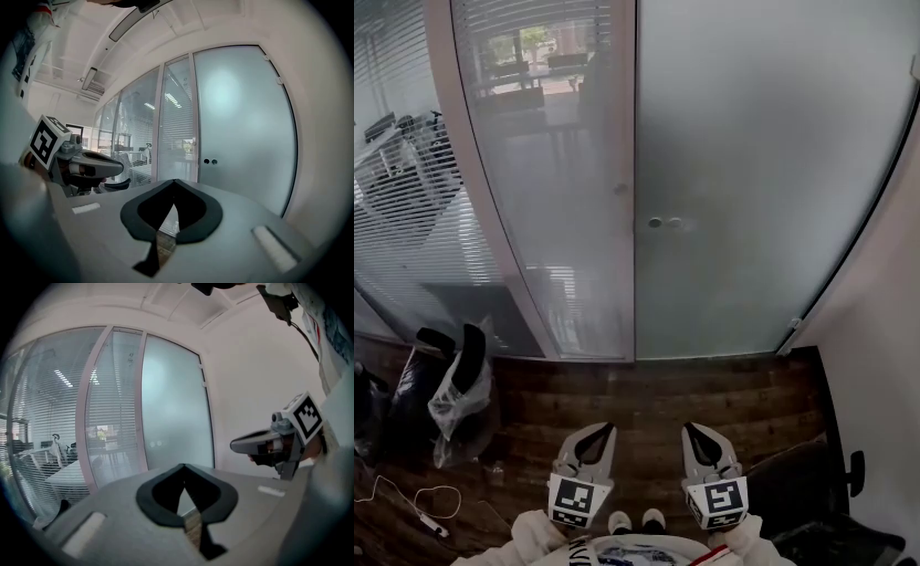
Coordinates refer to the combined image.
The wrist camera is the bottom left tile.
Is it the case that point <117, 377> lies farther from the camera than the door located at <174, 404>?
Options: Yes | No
No
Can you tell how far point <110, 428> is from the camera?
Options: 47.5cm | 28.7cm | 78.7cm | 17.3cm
47.5cm
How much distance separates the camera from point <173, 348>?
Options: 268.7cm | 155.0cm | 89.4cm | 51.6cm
89.4cm
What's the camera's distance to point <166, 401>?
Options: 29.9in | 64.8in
29.9in
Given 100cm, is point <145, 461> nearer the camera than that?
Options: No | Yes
Yes
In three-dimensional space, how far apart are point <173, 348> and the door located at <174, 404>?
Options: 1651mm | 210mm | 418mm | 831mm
831mm
